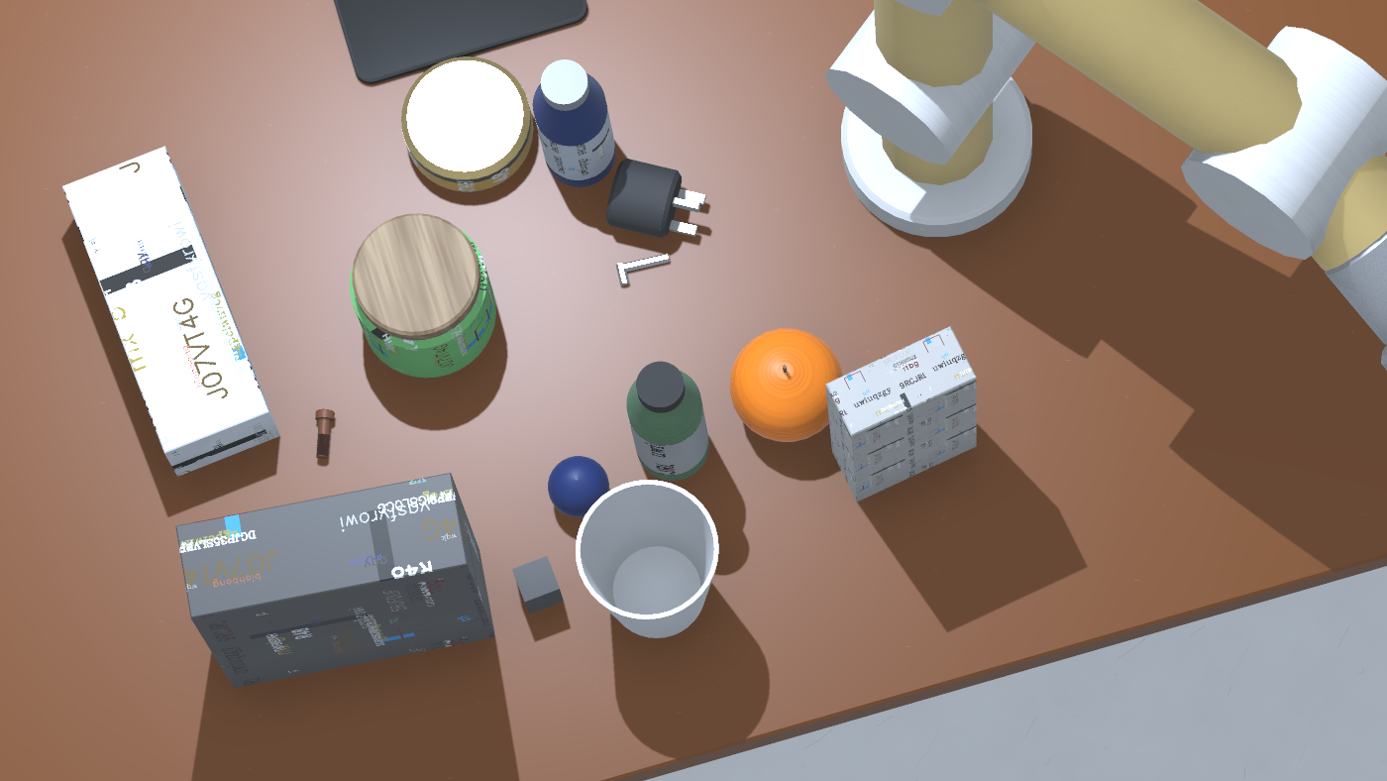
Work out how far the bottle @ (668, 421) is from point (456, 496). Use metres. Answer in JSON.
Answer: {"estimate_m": 0.16}
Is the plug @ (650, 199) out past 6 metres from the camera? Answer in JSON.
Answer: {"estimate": false}
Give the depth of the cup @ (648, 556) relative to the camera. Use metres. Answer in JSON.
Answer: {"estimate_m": 3.48}
